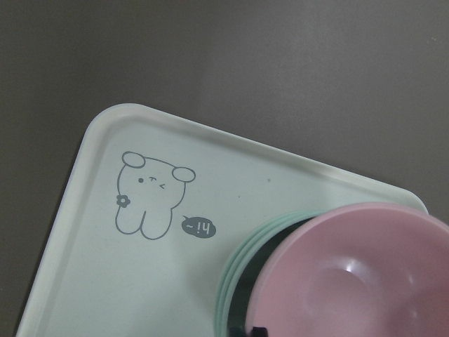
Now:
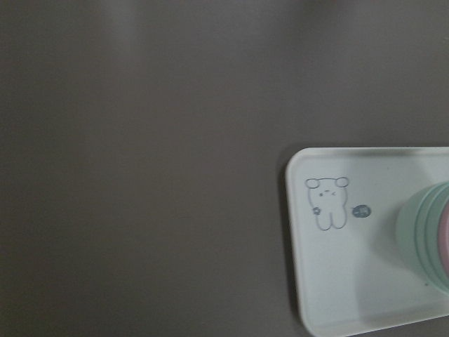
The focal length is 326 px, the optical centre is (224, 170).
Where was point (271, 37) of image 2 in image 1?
out of view
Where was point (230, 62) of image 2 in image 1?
out of view
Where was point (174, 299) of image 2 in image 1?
out of view
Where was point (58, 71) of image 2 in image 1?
out of view
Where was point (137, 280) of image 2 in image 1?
out of view
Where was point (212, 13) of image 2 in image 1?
out of view
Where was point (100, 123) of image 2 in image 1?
out of view
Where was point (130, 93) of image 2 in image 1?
out of view
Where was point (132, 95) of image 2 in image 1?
out of view
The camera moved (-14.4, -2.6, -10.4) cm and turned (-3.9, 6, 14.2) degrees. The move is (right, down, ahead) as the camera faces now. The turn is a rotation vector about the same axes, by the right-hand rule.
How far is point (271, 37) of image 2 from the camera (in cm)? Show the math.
In image 1: out of view, so can't triangulate
Depth ≈ 37.3 cm
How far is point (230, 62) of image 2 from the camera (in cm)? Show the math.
In image 1: out of view, so can't triangulate
Depth ≈ 35.5 cm
